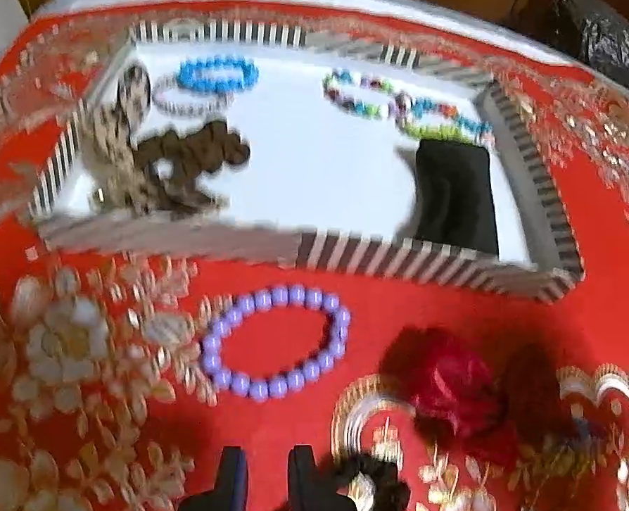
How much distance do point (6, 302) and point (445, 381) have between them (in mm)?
238

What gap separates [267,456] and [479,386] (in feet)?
0.353

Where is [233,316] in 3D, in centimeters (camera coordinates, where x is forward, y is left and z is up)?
(21.3, 4.1, -3.0)

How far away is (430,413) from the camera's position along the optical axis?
0.190m

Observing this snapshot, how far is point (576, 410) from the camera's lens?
0.743ft

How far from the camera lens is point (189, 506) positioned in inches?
3.23

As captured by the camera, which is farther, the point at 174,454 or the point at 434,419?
the point at 434,419

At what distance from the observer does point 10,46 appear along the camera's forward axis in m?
0.364

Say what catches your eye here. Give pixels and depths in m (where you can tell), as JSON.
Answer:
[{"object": "tray", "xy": [410, 267], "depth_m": 0.236}, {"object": "bead bracelet", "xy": [276, 344]}, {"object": "tablecloth", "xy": [9, 439], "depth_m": 0.158}, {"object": "black scrunchie", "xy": [371, 495], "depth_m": 0.177}]

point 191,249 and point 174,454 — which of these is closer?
point 174,454

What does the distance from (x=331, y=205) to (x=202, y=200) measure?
0.292 ft

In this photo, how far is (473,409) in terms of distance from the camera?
0.188 metres

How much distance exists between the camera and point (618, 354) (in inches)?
10.24

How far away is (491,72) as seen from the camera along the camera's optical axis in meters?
0.459

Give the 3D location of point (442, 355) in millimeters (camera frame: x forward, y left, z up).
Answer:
(197, -62, -46)

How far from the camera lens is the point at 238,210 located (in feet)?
0.843

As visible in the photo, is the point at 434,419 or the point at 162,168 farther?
the point at 162,168

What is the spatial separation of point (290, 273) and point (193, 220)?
62 mm
